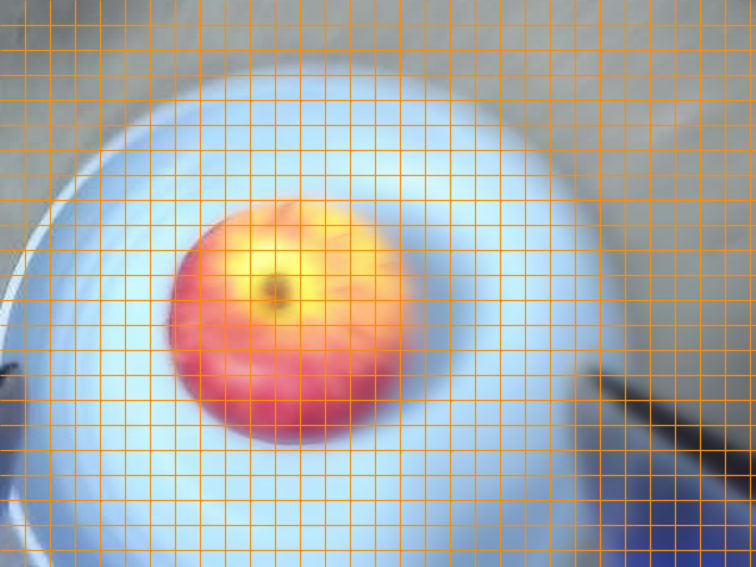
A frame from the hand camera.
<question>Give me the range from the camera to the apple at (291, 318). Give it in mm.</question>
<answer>239 millimetres</answer>
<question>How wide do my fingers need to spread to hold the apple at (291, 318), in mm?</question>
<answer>70 millimetres</answer>
